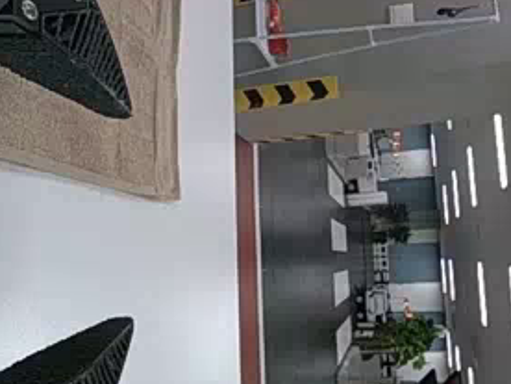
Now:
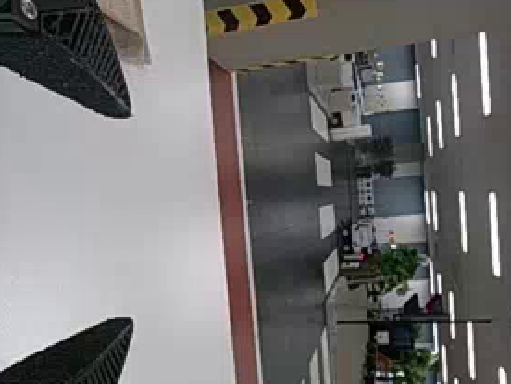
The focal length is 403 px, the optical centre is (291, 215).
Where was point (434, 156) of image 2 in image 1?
[450, 224]
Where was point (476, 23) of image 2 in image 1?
[490, 106]
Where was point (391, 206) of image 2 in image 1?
[406, 273]
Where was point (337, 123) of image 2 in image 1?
[354, 189]
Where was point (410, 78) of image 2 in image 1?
[425, 147]
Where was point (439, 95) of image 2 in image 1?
[455, 165]
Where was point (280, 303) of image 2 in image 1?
[290, 374]
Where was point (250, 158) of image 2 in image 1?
[267, 226]
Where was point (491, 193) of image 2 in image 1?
out of view
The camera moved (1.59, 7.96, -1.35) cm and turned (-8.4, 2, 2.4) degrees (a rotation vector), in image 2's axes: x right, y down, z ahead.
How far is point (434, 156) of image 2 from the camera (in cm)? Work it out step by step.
In image 1: (450, 224)
Lens distortion: small
Corrected for the turn = (450, 224) rotated by (8.4, -2, -2.4) degrees = (434, 159)
Disparity in y = 159 - 156 = 3 px, too small to triangulate
Depth ≈ 938.4 cm
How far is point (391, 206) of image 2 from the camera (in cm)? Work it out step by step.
In image 1: (406, 273)
Lens distortion: small
Corrected for the turn = (406, 273) rotated by (8.4, -2, -2.4) degrees = (391, 209)
Disparity in y = 209 - 206 = 3 px, too small to triangulate
Depth ≈ 1037.1 cm
